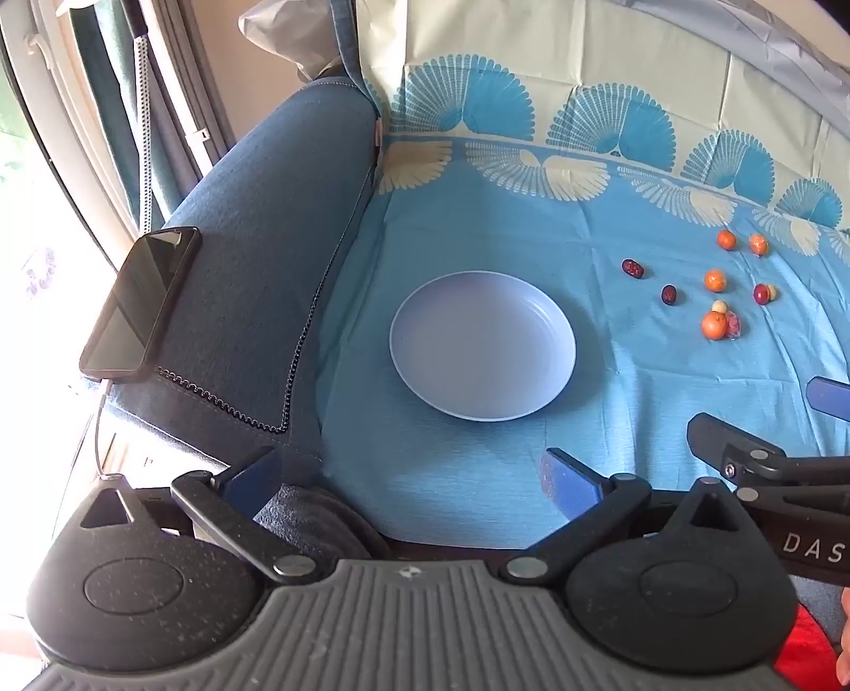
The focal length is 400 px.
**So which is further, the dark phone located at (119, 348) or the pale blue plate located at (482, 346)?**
pale blue plate

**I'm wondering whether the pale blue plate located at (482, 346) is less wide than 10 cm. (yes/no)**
no

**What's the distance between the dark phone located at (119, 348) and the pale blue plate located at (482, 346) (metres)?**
0.358

